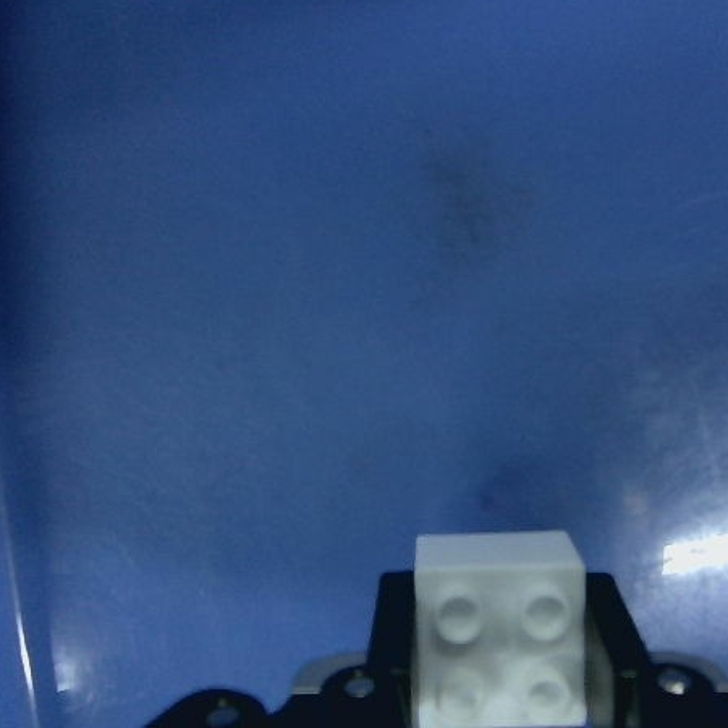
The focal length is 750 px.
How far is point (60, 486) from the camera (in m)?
0.17
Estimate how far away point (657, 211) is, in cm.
16.7
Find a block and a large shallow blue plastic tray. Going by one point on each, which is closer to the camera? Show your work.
Block: at (500, 597), depth ≈ 13.7 cm
Large shallow blue plastic tray: at (329, 258), depth ≈ 16.6 cm
Depths: 13.7 < 16.6
Answer: block
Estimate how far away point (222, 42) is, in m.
0.16
